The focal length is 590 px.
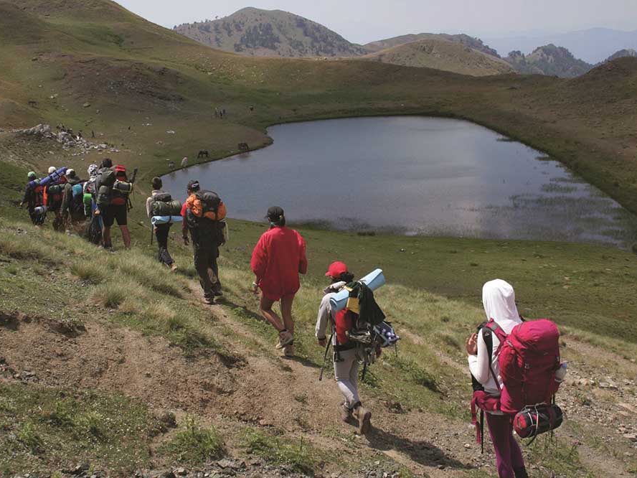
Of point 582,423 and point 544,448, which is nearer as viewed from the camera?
point 544,448

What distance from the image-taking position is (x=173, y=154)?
201ft

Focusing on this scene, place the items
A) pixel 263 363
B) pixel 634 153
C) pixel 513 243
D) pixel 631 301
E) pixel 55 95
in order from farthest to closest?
pixel 55 95
pixel 634 153
pixel 513 243
pixel 631 301
pixel 263 363

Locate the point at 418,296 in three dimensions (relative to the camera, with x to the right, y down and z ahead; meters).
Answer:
(4.07, 2.32, 24.09)

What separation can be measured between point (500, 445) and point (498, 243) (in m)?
31.9

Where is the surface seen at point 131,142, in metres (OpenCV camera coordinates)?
(-19.81, -10.23, 62.73)

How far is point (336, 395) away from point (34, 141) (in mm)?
48558

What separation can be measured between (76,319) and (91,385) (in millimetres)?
1925

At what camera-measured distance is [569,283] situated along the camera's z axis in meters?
28.3

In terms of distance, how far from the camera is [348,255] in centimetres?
3229

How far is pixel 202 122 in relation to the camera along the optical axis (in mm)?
76402

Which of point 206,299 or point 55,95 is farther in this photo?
point 55,95

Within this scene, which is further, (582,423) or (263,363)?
(582,423)

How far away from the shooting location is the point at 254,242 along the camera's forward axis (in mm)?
33210

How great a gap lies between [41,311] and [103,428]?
3.52 meters

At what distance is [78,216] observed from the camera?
59.0 feet

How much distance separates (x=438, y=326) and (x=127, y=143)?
5125 centimetres

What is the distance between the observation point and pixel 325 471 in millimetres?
7395

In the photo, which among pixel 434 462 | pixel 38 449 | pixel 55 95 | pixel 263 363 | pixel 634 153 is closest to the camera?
pixel 38 449

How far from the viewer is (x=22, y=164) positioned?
42.7m

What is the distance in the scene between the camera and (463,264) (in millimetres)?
32003

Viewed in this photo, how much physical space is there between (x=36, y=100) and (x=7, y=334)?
68211mm

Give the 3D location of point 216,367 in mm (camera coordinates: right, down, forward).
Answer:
(-1646, 2088, 9598)
